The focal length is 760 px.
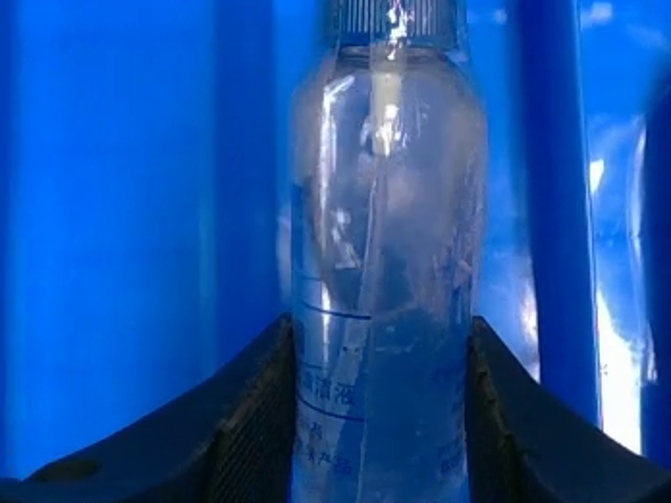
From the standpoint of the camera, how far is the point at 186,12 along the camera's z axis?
9.17 inches

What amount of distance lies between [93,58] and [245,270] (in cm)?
9.6

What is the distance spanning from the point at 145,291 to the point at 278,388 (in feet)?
0.397

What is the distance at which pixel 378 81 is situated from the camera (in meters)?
0.112

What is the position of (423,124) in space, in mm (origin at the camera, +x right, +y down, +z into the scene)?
(13, -19, 113)

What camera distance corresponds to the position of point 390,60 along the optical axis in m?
0.113

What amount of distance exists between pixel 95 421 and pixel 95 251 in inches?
1.96

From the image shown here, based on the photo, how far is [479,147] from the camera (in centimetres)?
11.9

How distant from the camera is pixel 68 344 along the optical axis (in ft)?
0.760

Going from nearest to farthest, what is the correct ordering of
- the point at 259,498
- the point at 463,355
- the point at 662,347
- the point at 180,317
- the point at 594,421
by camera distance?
the point at 259,498, the point at 463,355, the point at 594,421, the point at 662,347, the point at 180,317

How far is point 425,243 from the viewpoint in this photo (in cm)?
11.6

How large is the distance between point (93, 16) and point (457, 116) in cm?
16.2

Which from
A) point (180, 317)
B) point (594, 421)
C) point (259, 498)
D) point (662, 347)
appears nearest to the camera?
point (259, 498)

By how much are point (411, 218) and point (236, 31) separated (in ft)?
0.325

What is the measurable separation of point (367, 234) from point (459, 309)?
21mm

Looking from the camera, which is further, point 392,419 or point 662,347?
point 662,347

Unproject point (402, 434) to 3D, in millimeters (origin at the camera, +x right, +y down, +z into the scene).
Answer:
(11, 30, 123)

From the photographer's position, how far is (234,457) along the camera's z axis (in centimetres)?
9.1

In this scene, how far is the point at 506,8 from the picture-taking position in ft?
0.710

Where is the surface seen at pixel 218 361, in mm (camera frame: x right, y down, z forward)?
(-25, 24, 166)

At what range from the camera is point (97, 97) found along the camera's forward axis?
0.775 feet

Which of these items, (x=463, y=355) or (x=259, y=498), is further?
(x=463, y=355)

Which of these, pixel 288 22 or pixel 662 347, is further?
pixel 288 22
